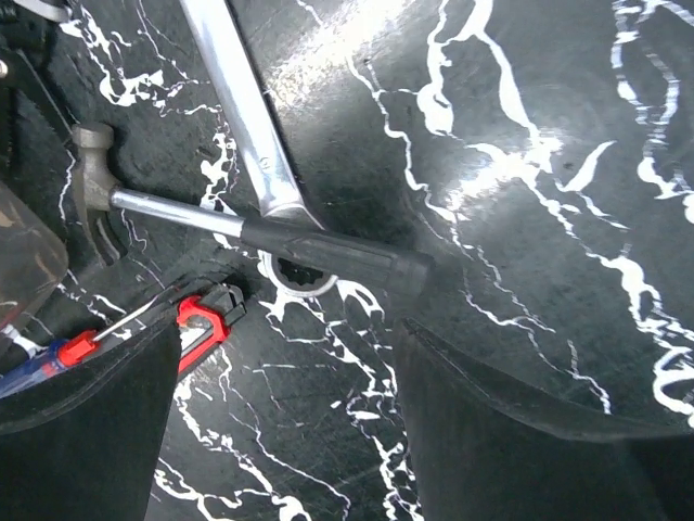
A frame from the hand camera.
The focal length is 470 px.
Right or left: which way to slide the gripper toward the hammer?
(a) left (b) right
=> b
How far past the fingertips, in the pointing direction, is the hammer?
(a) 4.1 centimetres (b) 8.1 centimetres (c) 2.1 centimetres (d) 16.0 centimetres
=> a
